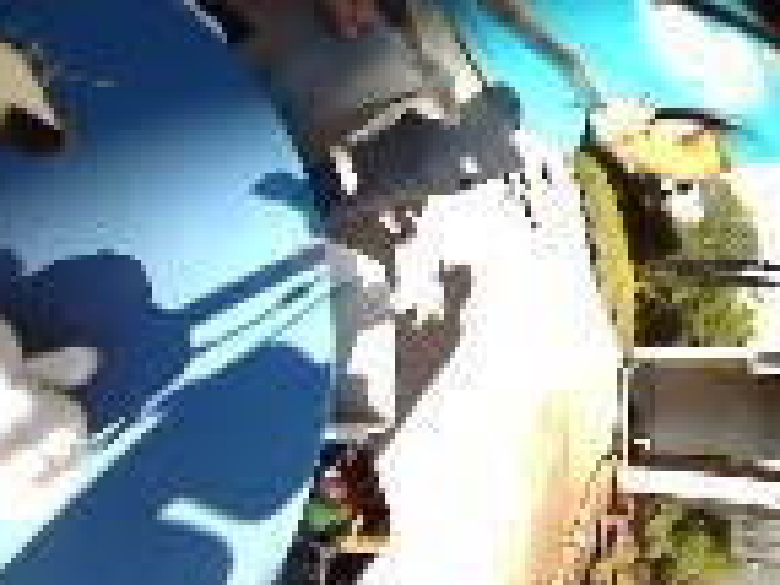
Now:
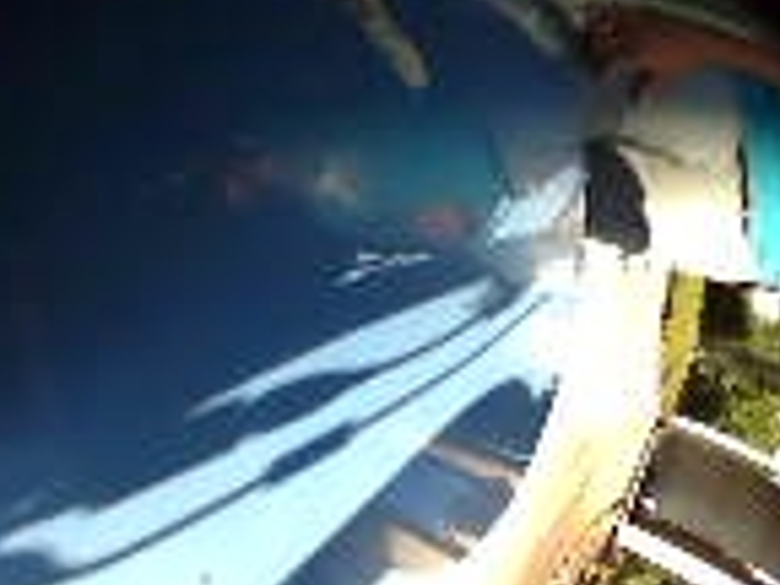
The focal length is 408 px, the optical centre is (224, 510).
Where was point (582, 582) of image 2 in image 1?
[600, 538]
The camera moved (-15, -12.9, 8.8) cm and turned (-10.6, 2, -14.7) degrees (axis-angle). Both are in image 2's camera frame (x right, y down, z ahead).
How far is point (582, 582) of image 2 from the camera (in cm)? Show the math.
Match in image 1: (600, 538)
Lens distortion: too large to triangulate
Depth by eye ~ 446.9 cm
